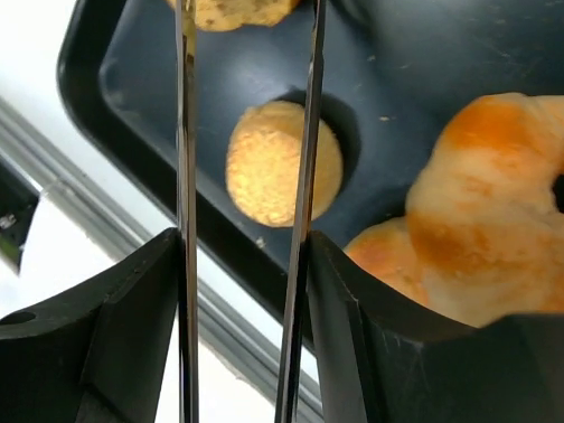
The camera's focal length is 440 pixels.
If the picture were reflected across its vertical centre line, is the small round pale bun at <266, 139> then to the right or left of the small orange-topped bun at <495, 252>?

Right.

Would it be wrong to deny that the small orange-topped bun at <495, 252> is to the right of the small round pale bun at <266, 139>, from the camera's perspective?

Yes.

